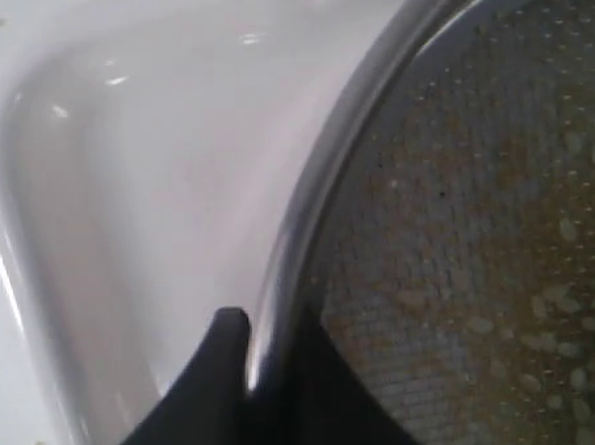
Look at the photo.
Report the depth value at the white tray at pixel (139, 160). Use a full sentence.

In camera coordinates, the white tray at pixel (139, 160) has a depth of 5.4 inches.

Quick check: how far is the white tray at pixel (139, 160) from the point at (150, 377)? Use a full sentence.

The Euclidean distance from the white tray at pixel (139, 160) to the point at (150, 377) measures 1.9 inches.

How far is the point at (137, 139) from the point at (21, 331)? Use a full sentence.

The direct distance between the point at (137, 139) and the point at (21, 331) works out to 2.0 inches.

